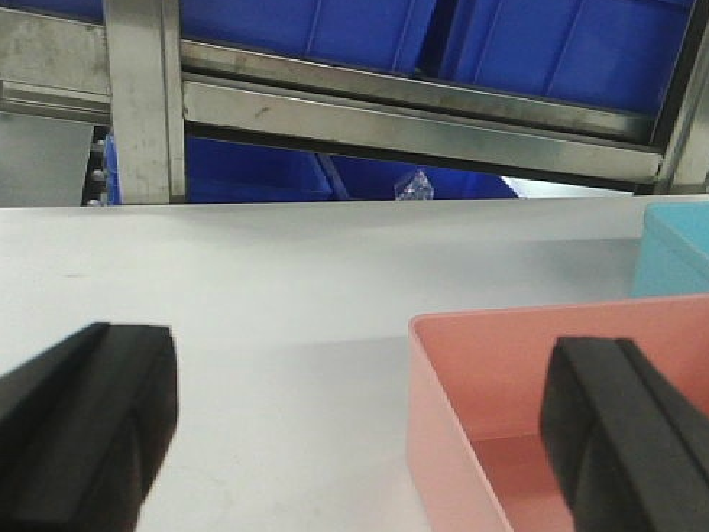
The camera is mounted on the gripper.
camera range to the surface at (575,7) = 0.782 m.
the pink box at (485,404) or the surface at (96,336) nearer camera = The surface at (96,336).
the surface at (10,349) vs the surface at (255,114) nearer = The surface at (10,349).
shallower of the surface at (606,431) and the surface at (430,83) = The surface at (606,431).
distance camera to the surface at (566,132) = 0.829 m.
